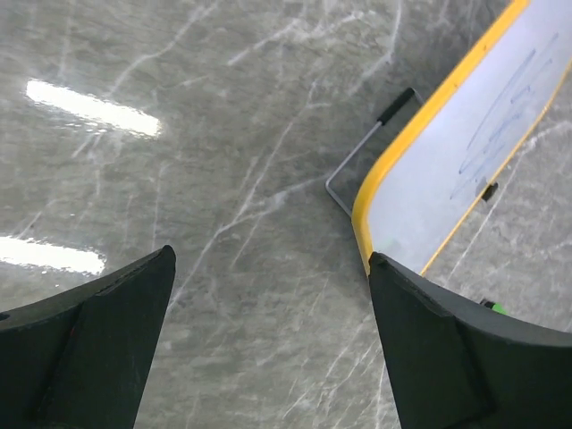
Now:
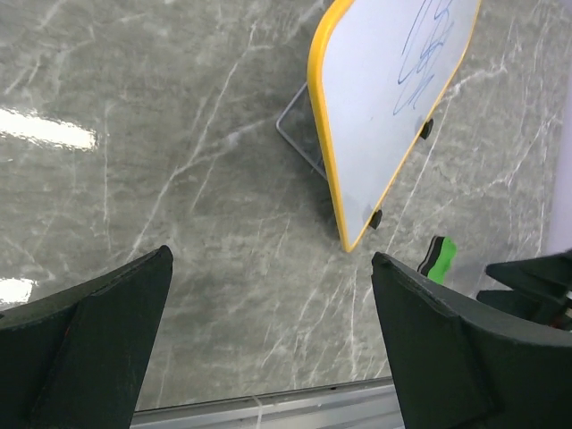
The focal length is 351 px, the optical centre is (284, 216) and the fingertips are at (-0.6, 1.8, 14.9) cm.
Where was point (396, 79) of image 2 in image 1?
[458, 170]
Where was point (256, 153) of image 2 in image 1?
[302, 212]
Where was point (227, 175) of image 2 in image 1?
[270, 233]
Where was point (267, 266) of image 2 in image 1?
[300, 323]
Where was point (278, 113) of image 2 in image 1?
[329, 172]
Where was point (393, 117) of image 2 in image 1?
[451, 200]
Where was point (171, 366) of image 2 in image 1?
[196, 411]
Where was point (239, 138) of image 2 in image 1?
[287, 198]
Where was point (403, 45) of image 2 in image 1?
[471, 138]
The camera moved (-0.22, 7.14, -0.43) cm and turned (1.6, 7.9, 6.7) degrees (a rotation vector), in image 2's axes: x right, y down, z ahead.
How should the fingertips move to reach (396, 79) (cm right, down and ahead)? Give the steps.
Match in image 1: (458, 170)
Lens distortion: small
Corrected for the turn = (458, 170) rotated by (-1.6, -7.9, -6.7) degrees = (395, 166)
Parallax in y = 166 - 79 = 87 px
Pixels from centre = 166 - 216 = -50 px
Depth = (focal length * move down - pixels from centre * move ahead) / parallax = (351 * 7.14 - (-50) * (-0.43)) / 87 = (2506.14 - 21.5) / 87 = 2484.64 / 87 = 28.6 cm
Right of the camera = (x - centre x) * depth / focal length = (396 - 284) * 28.6 / 351 = 9.1 cm
Down from the camera = (y - centre y) * depth / focal length = (79 - 216) * 28.6 / 351 = -11.2 cm
Offset = (right, down, depth) - fingertips = (9.1, -11.2, 28.6) - (-0.6, 1.8, 14.9) = (9.7, -13.0, 13.7) cm
Between the fingers? no
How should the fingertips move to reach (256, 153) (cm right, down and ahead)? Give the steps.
Match in image 1: (302, 212)
Lens distortion: small
Corrected for the turn = (302, 212) rotated by (-1.6, -7.9, -6.7) degrees = (254, 223)
Parallax in y = 223 - 153 = 70 px
Pixels from centre = 223 - 216 = 7 px
Depth = (focal length * move down - pixels from centre * move ahead) / parallax = (351 * 7.14 - 7 * (-0.43)) / 70 = (2506.14 - (-3.01)) / 70 = 2509.15 / 70 = 35.8 cm
Right of the camera = (x - centre x) * depth / focal length = (256 - 284) * 35.8 / 351 = -2.9 cm
Down from the camera = (y - centre y) * depth / focal length = (153 - 216) * 35.8 / 351 = -6.4 cm
Offset = (right, down, depth) - fingertips = (-2.9, -6.4, 35.8) - (-0.6, 1.8, 14.9) = (-2.3, -8.2, 20.9) cm
Between the fingers? no
